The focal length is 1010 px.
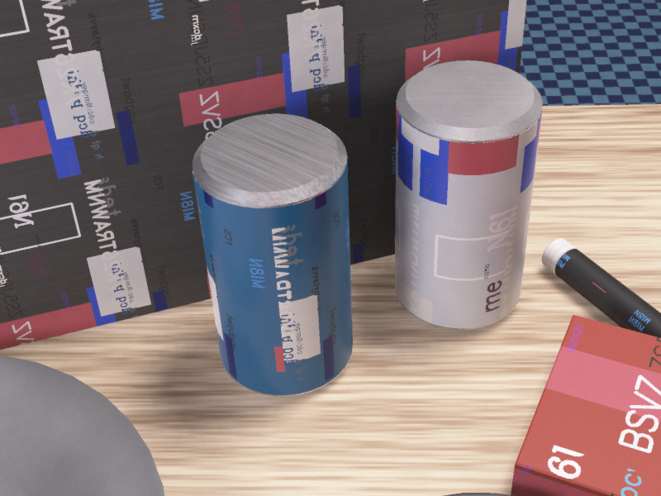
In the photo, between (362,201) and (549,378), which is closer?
(549,378)

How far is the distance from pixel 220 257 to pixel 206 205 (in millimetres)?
26

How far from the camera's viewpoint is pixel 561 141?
25.18 inches

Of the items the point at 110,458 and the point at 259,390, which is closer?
the point at 110,458

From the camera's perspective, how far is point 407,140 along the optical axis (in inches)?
17.95

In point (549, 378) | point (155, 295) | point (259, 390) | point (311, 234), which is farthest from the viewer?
point (155, 295)

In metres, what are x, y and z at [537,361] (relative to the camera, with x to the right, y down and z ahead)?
(0.102, 0.056, 0.497)

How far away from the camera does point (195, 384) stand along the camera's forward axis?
1.616ft

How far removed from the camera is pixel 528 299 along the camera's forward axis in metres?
0.530

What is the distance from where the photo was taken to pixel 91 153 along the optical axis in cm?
46.1

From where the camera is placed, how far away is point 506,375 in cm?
49.0

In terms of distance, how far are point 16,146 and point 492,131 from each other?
20.9 centimetres

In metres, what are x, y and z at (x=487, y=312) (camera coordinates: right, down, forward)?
(0.078, 0.032, 0.504)

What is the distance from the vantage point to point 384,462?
0.453m

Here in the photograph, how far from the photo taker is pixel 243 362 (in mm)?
472

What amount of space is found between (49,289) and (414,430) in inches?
7.55

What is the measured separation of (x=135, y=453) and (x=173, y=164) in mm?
135

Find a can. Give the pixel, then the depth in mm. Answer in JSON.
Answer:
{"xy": [278, 250], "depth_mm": 421}
